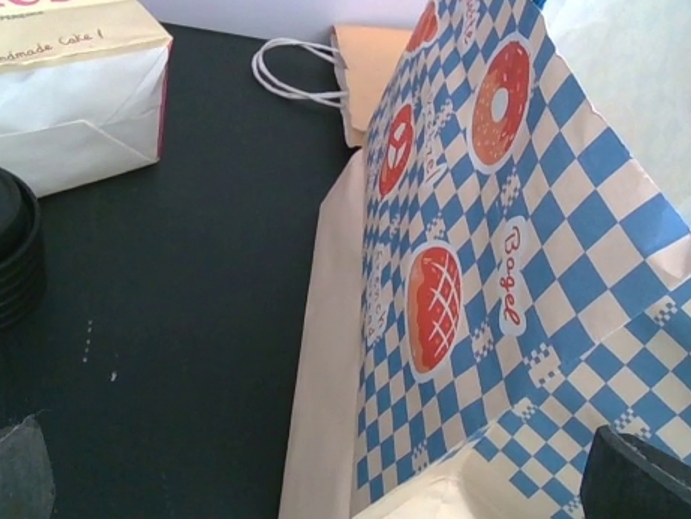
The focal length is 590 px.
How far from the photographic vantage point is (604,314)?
15.2 cm

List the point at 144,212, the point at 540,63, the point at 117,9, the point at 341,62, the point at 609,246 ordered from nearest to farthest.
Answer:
the point at 609,246
the point at 540,63
the point at 117,9
the point at 144,212
the point at 341,62

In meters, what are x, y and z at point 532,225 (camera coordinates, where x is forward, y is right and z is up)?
(0.180, 0.056, 0.010)

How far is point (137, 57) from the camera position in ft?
1.231

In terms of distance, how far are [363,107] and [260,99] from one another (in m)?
0.100

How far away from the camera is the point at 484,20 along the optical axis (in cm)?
23.3

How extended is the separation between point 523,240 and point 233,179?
0.340 m

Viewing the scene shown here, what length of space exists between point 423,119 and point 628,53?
4.76 inches

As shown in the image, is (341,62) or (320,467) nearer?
(320,467)

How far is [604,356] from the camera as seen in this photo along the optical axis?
228 mm

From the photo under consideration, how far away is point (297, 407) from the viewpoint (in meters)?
0.368

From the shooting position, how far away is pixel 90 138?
0.394 meters

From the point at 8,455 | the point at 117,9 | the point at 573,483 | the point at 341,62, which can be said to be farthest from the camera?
the point at 341,62

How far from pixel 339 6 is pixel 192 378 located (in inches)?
18.49

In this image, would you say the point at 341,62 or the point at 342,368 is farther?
the point at 341,62

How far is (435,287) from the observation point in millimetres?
234

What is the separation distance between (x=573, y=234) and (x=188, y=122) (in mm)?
416

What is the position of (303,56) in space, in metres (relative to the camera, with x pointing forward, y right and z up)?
(0.635, -0.046, 0.220)

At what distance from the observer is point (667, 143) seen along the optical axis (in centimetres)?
28.9

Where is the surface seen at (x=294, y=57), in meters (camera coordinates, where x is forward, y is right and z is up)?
(0.627, -0.055, 0.216)

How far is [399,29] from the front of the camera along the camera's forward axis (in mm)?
688

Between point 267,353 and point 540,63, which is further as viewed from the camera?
point 267,353

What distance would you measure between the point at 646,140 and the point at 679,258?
7.36 inches
